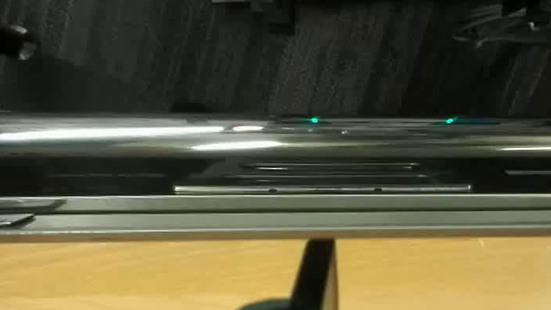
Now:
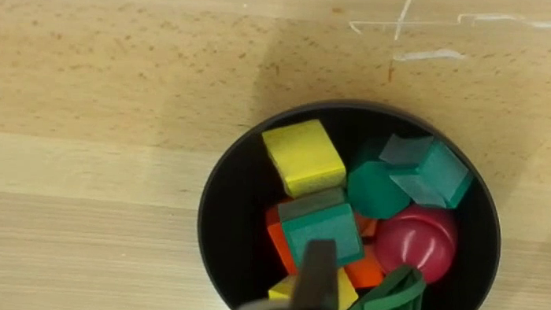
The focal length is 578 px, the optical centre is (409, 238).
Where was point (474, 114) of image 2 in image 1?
out of view
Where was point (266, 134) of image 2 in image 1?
out of view
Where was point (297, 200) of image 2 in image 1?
out of view
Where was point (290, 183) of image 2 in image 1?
out of view
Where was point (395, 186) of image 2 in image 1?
out of view
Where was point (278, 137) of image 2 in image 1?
out of view
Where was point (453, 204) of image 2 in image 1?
out of view
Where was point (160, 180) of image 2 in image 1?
out of view
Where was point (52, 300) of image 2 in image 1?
out of view
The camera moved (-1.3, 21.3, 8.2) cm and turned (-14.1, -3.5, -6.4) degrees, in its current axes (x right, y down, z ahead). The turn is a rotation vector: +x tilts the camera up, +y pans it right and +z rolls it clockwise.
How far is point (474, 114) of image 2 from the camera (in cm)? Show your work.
Match in image 1: out of view, so can't triangulate
Depth ≈ 35.6 cm
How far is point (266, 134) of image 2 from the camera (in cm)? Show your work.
Match in image 1: out of view, so can't triangulate
Depth ≈ 32.4 cm
